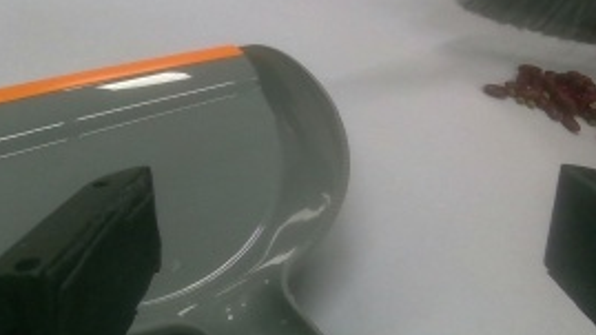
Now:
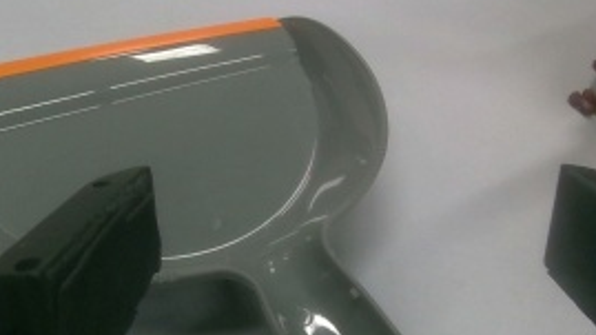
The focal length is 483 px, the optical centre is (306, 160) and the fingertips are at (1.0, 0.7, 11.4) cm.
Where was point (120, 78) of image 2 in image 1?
[88, 109]
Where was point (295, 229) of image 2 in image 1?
[254, 273]
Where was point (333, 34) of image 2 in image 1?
[293, 62]
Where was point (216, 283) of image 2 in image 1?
out of view
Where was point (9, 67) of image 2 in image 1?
out of view
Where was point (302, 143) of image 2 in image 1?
[264, 177]
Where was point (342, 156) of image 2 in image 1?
[304, 191]
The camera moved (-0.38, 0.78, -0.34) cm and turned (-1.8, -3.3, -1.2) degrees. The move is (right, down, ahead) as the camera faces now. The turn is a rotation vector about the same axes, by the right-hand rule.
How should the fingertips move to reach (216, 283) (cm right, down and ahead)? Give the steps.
Match in image 1: out of view, so can't triangulate
Depth by eye ≈ 16.3 cm
Right of the camera = (x - centre x) * depth / focal length = (216 - 306) * 16.3 / 483 = -3.0 cm
Down from the camera = (y - centre y) * depth / focal length = (283 - 160) * 16.3 / 483 = 4.2 cm
From the fingertips = (right, down, depth) - fingertips = (-3.0, 4.2, 16.3) - (1.0, 0.7, 11.4) = (-4.0, 3.5, 4.9) cm
Is that point where the fingertips would close? no
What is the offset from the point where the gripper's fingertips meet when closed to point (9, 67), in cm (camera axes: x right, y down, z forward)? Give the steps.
Match in image 1: out of view, so can't triangulate
Depth by eye ≈ 20.7 cm
Right of the camera = (x - centre x) * depth / focal length = (9 - 306) * 20.7 / 483 = -12.7 cm
Down from the camera = (y - centre y) * depth / focal length = (67 - 160) * 20.7 / 483 = -4.0 cm
From the fingertips = (right, down, depth) - fingertips = (-12.7, -4.0, 20.7) - (1.0, 0.7, 11.4) = (-13.7, -4.7, 9.3) cm
Is that point where the fingertips would close? no
